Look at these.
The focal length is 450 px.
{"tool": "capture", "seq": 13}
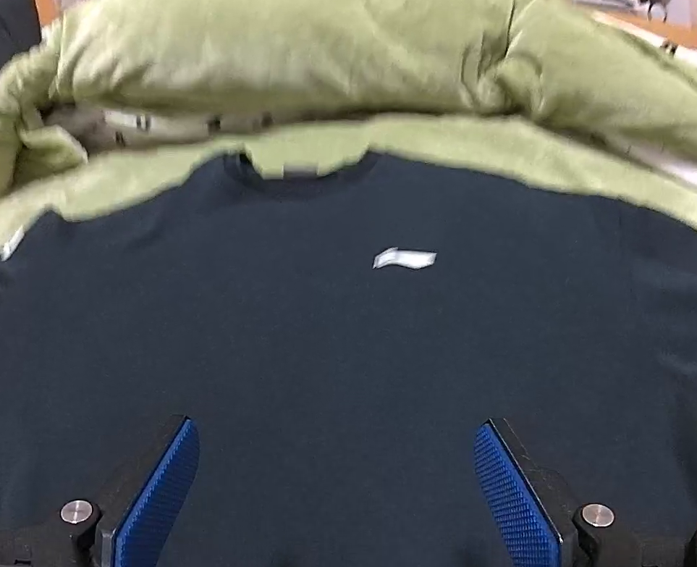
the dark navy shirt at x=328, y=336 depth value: 291 mm
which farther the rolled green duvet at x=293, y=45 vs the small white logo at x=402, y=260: the rolled green duvet
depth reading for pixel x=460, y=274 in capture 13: 317 mm
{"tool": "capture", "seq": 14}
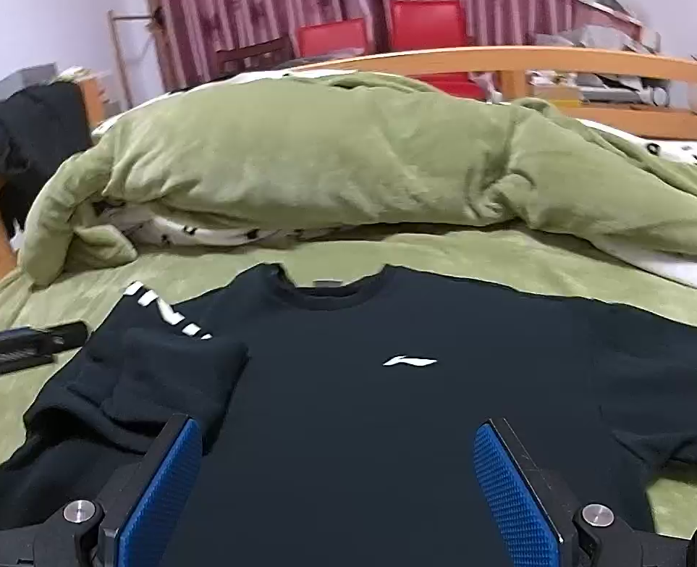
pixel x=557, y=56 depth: 852 mm
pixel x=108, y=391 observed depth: 408 mm
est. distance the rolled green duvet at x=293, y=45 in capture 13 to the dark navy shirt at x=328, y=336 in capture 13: 389 mm
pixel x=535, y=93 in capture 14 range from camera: 1488 mm
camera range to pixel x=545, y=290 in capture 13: 295 mm
